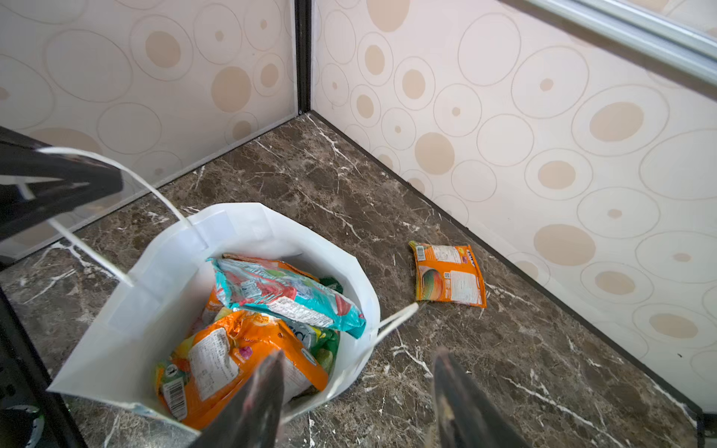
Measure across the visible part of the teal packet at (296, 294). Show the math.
Real span ≈ 14.5 cm
Edge pixels: (214, 275), (359, 309)
Span in pixels = √((359 − 214)² + (309 − 275)²) = 149 px
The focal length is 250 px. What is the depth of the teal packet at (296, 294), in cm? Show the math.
Distance = focal length × real span / span in pixels = 250 × 14.5 / 149 = 24.3 cm
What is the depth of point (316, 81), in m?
0.743
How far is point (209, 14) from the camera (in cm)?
48.8
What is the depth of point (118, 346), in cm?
20.4
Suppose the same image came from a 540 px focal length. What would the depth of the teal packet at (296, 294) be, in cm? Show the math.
Distance = focal length × real span / span in pixels = 540 × 14.5 / 149 = 52.6 cm
